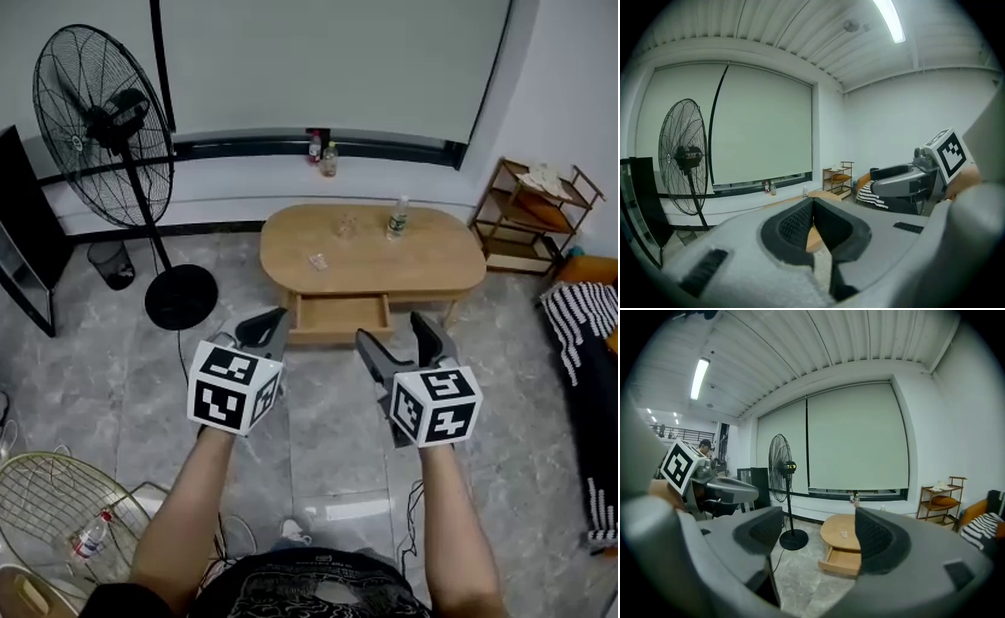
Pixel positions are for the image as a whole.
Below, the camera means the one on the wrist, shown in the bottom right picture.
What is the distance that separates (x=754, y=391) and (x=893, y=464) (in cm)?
344.4

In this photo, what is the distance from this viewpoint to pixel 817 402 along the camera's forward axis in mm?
1700

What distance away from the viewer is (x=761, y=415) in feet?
7.753

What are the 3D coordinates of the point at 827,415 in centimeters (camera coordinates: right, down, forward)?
(24.4, -92.1, 161.5)

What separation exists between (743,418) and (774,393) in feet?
5.495

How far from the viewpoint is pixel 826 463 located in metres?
1.635

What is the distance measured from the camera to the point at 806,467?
1.783 meters

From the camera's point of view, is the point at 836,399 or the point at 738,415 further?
the point at 738,415

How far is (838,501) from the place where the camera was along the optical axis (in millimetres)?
1600

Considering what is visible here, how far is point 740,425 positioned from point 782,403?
6.969ft

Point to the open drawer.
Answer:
(843, 561)

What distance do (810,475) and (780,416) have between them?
166.0cm

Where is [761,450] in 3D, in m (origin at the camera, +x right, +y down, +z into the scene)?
(-1.517, -0.360, 2.365)

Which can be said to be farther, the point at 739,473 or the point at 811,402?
the point at 811,402

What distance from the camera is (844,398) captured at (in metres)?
1.482

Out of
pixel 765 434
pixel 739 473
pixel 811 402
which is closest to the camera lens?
pixel 739 473

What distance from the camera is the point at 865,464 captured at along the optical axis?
137.4cm

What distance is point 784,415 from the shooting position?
80.26 inches
